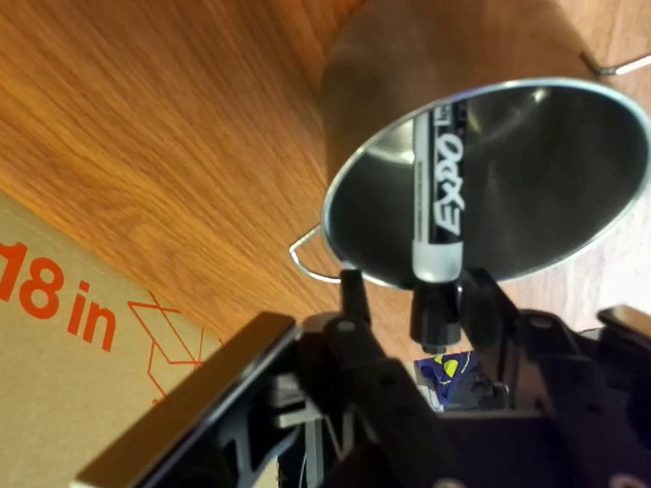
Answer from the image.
Find the distance between point (378, 425) and the camera. A rough figure will do.
roughly 8 cm
How much deeper does point (79, 114) sit in the image than point (245, 348)? A rough figure will do.
roughly 9 cm
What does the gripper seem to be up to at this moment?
It seems to be holding a marker over a metal pot, either to drop it in or having just lifted it out.
Which is the closer of the two, point (72, 381) or point (207, 279)?
point (72, 381)
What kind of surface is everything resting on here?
Things are resting on a surface with a brown wood-grain look.
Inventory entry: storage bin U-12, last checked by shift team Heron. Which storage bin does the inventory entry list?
Bin U-12
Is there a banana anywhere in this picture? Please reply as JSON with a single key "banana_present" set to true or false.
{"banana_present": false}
Does the silver pot @ (375, 74) sit beyond the 7.7 cm mark from the camera?
yep
